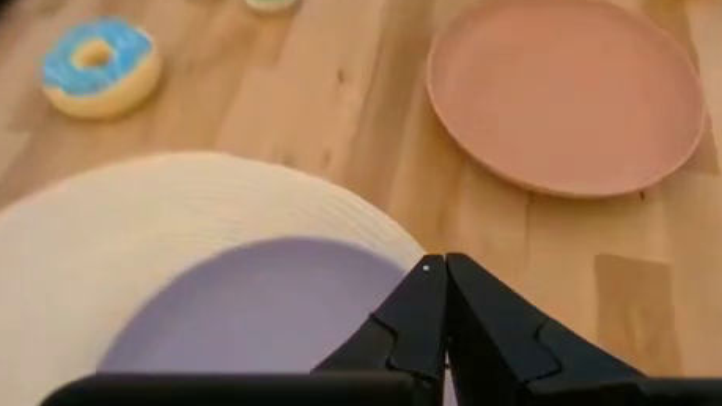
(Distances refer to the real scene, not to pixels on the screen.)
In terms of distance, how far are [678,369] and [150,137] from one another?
0.369 meters

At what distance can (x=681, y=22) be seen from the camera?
1.342 ft

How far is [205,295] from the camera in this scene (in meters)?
0.298

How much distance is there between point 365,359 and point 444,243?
26.0 centimetres

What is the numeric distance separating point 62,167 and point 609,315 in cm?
36.8

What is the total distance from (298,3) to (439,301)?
0.411m

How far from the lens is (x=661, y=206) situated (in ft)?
1.058

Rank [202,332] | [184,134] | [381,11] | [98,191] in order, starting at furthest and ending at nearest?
[381,11] → [184,134] → [98,191] → [202,332]

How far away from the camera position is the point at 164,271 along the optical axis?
12.47 inches

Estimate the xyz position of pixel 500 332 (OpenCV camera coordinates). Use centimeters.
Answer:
(1.9, 1.8, 6.9)

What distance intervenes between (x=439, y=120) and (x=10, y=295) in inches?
11.44

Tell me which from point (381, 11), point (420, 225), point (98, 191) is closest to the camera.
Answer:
point (420, 225)

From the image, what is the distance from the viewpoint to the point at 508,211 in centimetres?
32.7

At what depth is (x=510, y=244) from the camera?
315 millimetres

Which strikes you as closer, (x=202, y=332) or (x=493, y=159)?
(x=202, y=332)

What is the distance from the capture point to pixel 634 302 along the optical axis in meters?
0.291

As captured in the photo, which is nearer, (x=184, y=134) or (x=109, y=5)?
(x=184, y=134)

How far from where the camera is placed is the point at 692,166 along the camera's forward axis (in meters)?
0.337

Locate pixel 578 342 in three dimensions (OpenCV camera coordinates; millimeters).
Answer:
(29, 19, 66)

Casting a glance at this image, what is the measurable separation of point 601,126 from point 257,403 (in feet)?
1.207

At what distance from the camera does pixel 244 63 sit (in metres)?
0.406

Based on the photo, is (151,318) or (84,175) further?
(84,175)

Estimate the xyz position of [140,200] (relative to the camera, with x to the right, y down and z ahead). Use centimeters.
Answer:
(-14.2, -0.2, 34.3)
